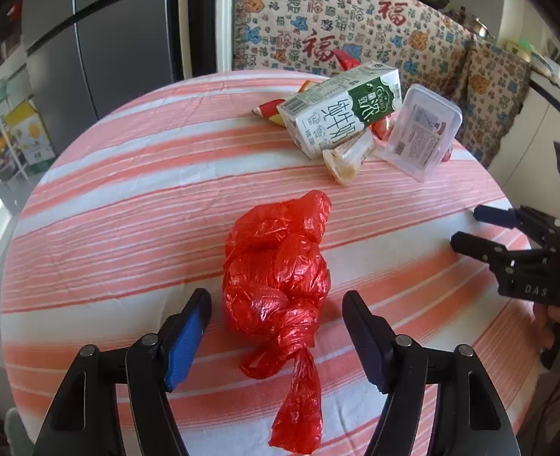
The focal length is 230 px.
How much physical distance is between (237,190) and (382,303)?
0.428ft

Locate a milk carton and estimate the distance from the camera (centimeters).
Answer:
(337, 105), 17.6 centimeters

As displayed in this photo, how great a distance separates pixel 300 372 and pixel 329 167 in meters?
0.15

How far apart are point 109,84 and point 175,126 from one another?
93.6 cm

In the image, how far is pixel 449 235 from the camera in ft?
0.56

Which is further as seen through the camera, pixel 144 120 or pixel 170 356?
pixel 144 120

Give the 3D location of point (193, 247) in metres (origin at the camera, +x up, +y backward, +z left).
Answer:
(-0.012, -0.142, 0.056)

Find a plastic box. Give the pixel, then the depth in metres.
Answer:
(420, 132), 0.174 metres

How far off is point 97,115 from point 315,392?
129.0 centimetres

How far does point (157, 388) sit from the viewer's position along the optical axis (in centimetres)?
4.9

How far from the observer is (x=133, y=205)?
0.526 ft

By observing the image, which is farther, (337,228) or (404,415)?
(337,228)

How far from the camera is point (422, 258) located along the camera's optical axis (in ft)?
0.50

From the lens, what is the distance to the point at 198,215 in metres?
0.16

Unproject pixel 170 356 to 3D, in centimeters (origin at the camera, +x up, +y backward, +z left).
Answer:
(-4.4, -6.5, 3.8)

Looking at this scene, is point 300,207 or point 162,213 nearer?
point 300,207

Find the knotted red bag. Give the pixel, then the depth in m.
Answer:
[277, 271], 0.091 m

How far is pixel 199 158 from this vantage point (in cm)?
19.9

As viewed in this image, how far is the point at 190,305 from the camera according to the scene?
9.6 centimetres

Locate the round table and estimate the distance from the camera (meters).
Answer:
(127, 196), 0.165 meters

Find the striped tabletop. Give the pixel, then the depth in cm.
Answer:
[127,218], 15.1 cm

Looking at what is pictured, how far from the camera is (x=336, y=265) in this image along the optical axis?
0.470ft
